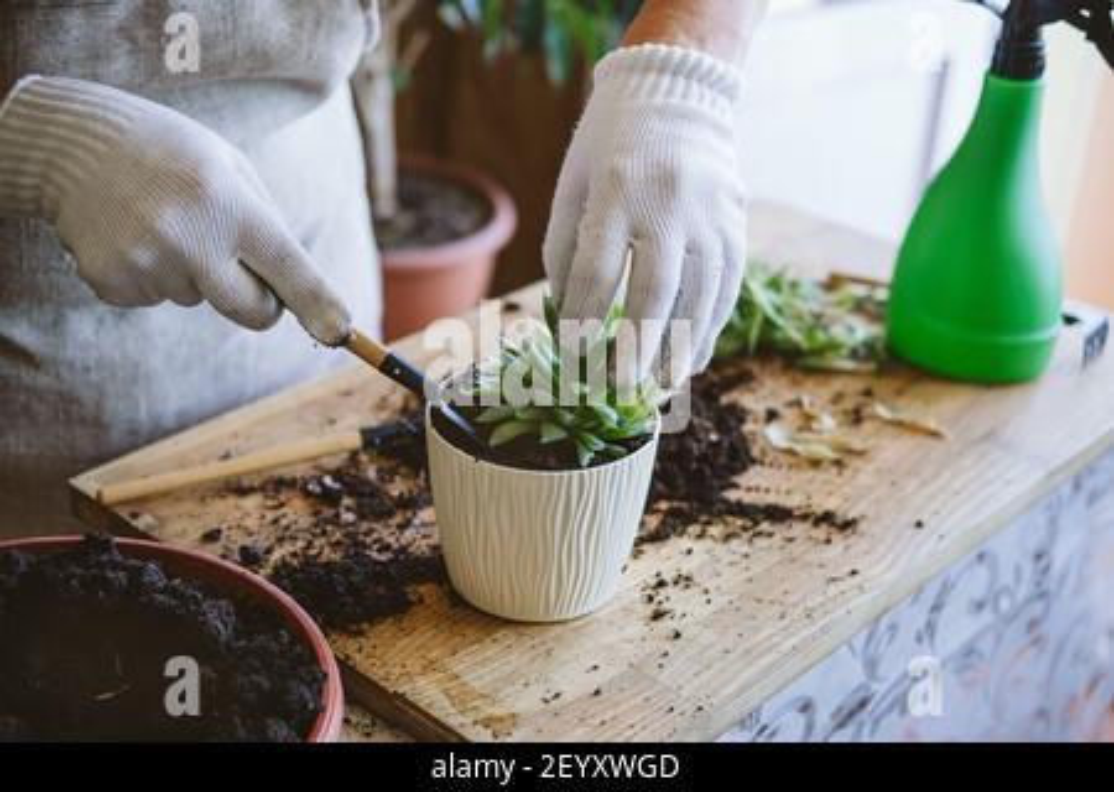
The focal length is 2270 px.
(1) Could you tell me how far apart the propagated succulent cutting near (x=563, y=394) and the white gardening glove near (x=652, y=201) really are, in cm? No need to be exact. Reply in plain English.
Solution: As the crow flies, the propagated succulent cutting near (x=563, y=394) to the white gardening glove near (x=652, y=201) is 11 centimeters.
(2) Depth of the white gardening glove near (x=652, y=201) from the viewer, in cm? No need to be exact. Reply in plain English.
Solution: Relative to the camera, the white gardening glove near (x=652, y=201) sits at a depth of 116 centimeters.
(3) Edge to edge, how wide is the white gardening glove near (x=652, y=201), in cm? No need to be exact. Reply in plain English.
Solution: Width-wise, the white gardening glove near (x=652, y=201) comes in at 10 centimeters.
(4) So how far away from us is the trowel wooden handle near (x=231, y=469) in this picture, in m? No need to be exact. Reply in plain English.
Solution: The trowel wooden handle near (x=231, y=469) has a depth from the camera of 1.28 meters.
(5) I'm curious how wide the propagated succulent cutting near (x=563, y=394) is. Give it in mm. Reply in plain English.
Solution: A gripper closing on the propagated succulent cutting near (x=563, y=394) needs an opening of about 95 millimeters.
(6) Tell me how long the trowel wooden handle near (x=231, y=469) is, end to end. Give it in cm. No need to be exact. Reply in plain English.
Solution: The longest side of the trowel wooden handle near (x=231, y=469) is approximately 15 centimeters.
